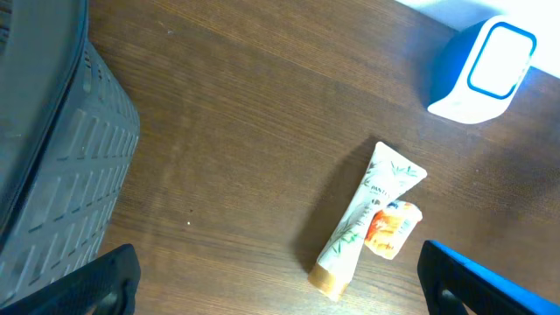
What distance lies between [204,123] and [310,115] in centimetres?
14.3

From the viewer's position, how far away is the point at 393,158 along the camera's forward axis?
39.2 cm

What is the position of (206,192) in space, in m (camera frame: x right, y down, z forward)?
(-0.096, 0.043, 0.366)

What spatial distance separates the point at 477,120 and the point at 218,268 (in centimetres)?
42.8

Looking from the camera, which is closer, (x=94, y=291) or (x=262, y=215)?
(x=94, y=291)

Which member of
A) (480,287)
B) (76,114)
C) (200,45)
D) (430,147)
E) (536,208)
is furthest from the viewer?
(536,208)

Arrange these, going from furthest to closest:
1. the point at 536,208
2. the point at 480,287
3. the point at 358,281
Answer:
the point at 536,208 → the point at 358,281 → the point at 480,287

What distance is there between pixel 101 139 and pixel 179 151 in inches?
6.60

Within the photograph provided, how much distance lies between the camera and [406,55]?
1.399 ft

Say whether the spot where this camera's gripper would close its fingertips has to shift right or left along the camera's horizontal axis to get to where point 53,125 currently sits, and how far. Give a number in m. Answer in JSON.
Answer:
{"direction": "left", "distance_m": 0.075}

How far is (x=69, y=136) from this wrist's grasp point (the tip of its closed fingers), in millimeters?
124

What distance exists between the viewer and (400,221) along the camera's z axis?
1.187 ft

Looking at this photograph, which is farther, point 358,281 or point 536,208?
point 536,208

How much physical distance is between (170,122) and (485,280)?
0.355 m

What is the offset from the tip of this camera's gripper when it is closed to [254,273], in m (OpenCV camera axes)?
(-0.034, 0.119, 0.282)

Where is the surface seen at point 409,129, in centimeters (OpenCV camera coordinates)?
(19.3, -4.4, 42.6)

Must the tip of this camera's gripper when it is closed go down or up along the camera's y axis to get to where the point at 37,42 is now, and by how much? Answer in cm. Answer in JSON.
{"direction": "up", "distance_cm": 6.9}

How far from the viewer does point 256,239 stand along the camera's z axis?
0.378 metres

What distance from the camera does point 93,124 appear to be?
16.8cm

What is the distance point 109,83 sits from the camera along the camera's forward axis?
0.194m

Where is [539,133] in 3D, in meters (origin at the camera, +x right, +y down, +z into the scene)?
(0.439, -0.043, 0.477)

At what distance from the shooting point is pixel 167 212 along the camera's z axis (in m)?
0.356

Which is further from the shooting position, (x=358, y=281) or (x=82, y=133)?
(x=358, y=281)

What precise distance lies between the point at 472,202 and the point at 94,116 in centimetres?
51.0

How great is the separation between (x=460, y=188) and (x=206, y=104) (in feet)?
1.327

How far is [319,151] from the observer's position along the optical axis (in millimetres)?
397

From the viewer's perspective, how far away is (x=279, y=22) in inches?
15.26
